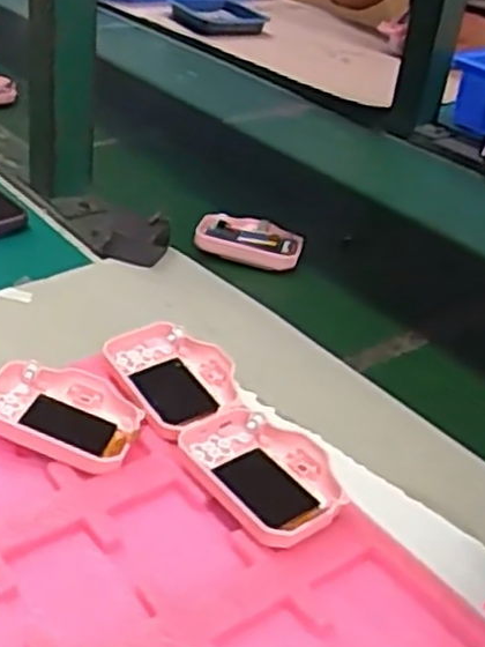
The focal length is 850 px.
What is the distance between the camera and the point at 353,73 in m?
1.187

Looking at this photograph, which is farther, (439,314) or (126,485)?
(439,314)

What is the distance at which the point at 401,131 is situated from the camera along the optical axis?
3.255 feet

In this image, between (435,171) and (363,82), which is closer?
(435,171)

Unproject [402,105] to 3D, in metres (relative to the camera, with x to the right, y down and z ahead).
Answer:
(0.188, -0.258, 1.013)

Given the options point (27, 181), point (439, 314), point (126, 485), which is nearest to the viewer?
point (126, 485)

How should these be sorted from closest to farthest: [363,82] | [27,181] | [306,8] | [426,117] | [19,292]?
[19,292] → [27,181] → [426,117] → [363,82] → [306,8]

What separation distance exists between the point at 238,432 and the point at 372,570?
100 millimetres

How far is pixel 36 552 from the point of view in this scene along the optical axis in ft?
1.260

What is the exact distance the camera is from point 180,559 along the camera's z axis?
39.4 cm

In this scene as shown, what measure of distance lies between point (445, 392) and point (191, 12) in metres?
0.913

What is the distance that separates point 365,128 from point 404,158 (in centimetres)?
10.0

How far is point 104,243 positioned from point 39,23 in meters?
0.183

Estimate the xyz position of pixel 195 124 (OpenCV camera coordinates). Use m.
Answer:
(-0.055, -0.234, 0.984)

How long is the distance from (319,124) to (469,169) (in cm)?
18.9

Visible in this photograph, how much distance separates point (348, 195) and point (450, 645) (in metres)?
0.529

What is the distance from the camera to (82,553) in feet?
1.280

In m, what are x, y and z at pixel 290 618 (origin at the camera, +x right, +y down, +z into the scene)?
(0.020, 0.128, 0.373)

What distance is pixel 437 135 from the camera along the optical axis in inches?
38.23

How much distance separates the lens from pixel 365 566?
1.316 ft

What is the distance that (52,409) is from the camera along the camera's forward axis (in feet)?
1.527

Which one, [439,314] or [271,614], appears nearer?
[271,614]

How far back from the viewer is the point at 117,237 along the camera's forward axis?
0.628 m
